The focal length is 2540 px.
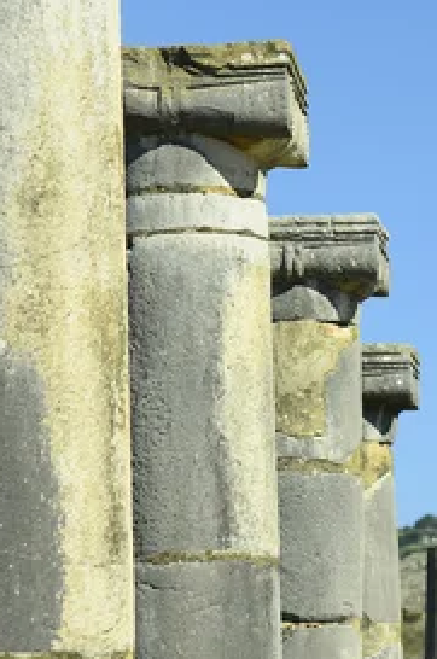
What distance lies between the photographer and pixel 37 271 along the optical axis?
5848 millimetres

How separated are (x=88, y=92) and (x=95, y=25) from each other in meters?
0.18

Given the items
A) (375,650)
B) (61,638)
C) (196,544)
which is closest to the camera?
(61,638)

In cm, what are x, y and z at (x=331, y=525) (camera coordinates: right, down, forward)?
(53, 91, 1173)

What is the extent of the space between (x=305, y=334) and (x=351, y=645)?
150 cm

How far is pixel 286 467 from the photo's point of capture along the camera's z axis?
38.7 feet

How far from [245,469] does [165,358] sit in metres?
0.49

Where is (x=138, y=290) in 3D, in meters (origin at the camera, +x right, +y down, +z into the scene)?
(-0.29, -0.14, 9.13)

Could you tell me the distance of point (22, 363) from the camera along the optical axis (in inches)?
229

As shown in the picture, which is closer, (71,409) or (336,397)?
(71,409)

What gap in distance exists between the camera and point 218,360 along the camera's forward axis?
9.06 meters

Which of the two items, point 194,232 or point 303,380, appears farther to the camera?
point 303,380

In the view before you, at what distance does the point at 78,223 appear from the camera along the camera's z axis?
594 cm

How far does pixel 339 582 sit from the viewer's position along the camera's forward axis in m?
11.7

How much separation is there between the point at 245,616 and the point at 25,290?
11.2ft

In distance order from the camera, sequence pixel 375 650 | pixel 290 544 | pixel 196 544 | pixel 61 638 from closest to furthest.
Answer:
pixel 61 638
pixel 196 544
pixel 290 544
pixel 375 650

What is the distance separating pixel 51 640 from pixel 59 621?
5 centimetres

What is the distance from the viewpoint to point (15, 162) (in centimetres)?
585

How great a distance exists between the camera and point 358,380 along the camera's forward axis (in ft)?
40.2

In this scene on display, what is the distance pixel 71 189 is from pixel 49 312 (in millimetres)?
303

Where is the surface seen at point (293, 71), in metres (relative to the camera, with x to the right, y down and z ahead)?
(0.28, -0.96, 9.44)

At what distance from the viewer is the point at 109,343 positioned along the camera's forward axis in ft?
19.7

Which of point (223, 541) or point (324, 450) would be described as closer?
point (223, 541)
